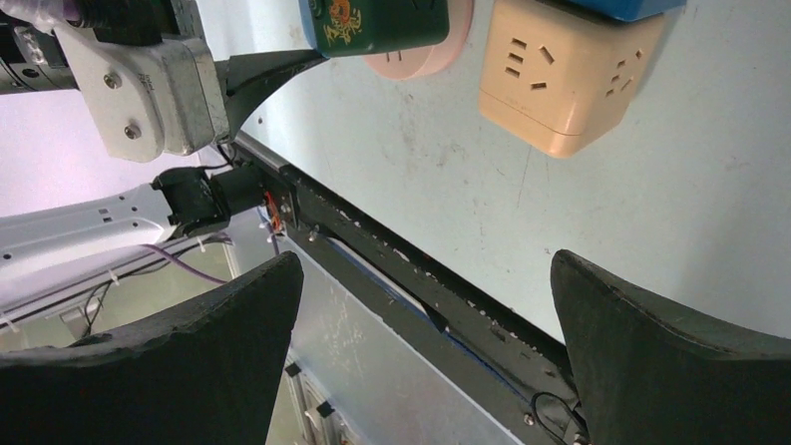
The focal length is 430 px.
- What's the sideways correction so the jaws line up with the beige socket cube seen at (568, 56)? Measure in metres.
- 0.055 metres to the right
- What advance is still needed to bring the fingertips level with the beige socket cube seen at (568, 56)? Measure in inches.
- 2.7 inches
